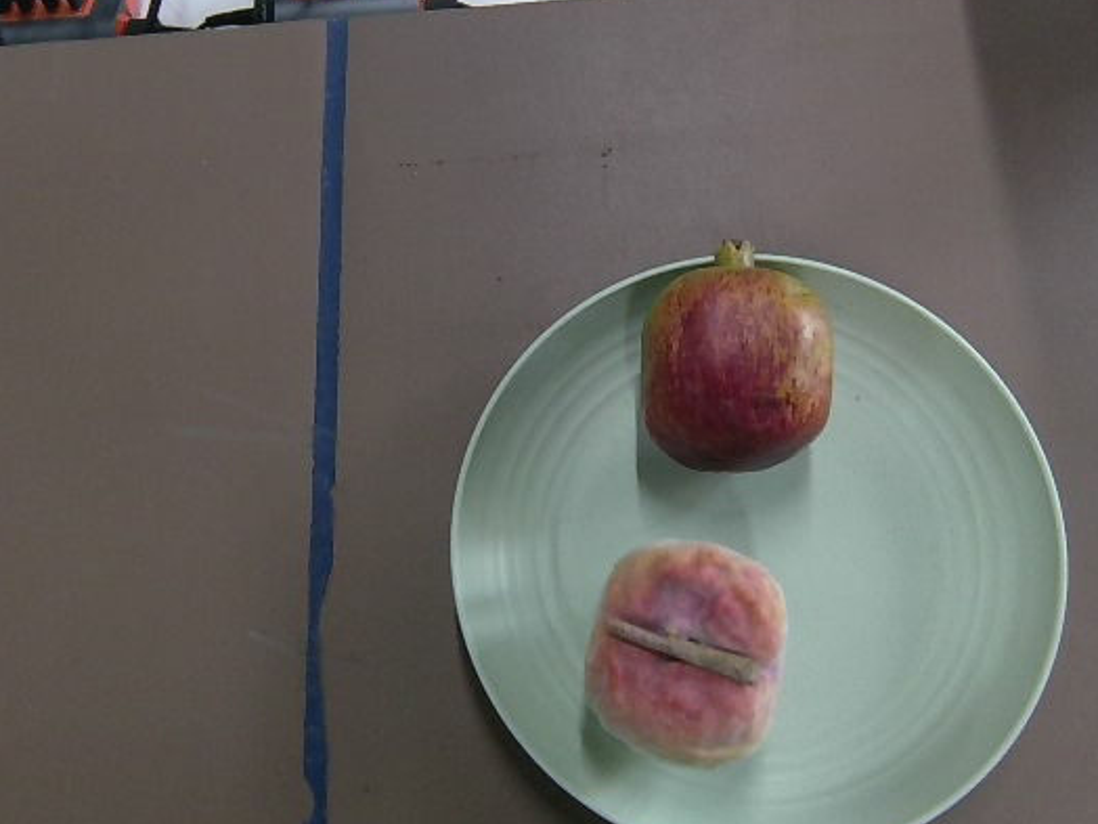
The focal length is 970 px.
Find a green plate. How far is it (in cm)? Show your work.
Pixel: (908, 533)
Edges: (453, 560), (1065, 560)
Apparent span = 1065 - 453 = 612 px
True span ≈ 22.7 cm
Depth = focal length × true span / apparent span = 970 × 22.7 / 612 = 36.0 cm
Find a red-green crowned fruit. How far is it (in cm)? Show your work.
Pixel: (740, 344)
Edges: (644, 356), (832, 356)
Apparent span = 832 - 644 = 188 px
True span ≈ 6.6 cm
Depth = focal length × true span / apparent span = 970 × 6.6 / 188 = 34.1 cm
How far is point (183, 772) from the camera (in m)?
0.39
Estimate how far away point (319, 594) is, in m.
0.40
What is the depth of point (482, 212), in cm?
43.5
